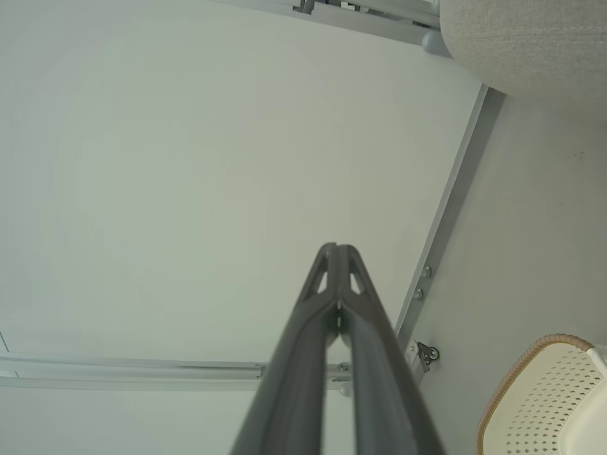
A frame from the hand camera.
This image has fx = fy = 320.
Checking: how far is the point at x=192, y=218 from my camera right now (millimetres)? No need to be exact.
Answer:
573 mm
Between the point at x=127, y=374 and the point at x=241, y=185, which is at greater depth?
Answer:
the point at x=127, y=374
Roughly how far is the point at x=33, y=196 from the point at x=212, y=285 in the actual scene (millimetres)? No need to be exact.
Answer:
344 mm
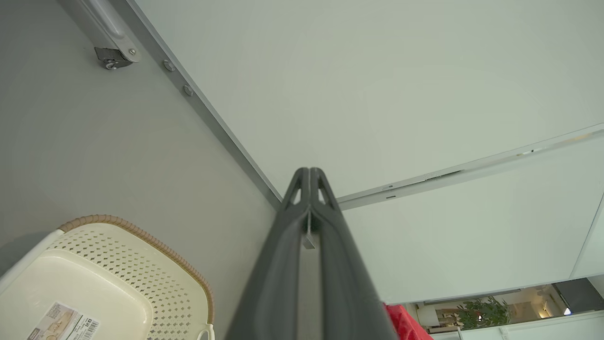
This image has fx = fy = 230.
Checking: how far is the point at x=354, y=84 from my camera right now (millimetres)? No need to be exact.
Answer:
610 mm
Between the point at x=100, y=38 and the point at x=52, y=251, which is at greater depth?
Answer:
the point at x=100, y=38
Roughly how far is the point at x=100, y=38 from the point at x=347, y=24 in the actual scene (millimetres)? No need to be exact.
Answer:
537 mm
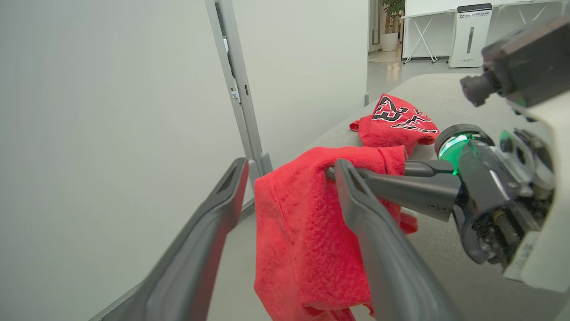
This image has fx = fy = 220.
Checking: how far is the point at x=389, y=153 from my camera right now (millimetres)? No need to be exact.
Answer:
149 mm
Between the point at x=351, y=43 and the point at x=441, y=25, which is at greater depth?
Answer:
the point at x=441, y=25
Roughly how far is the point at x=176, y=61 from the point at x=389, y=153 in the actual scene (millimetres)? No need to be exact.
Answer:
558 mm
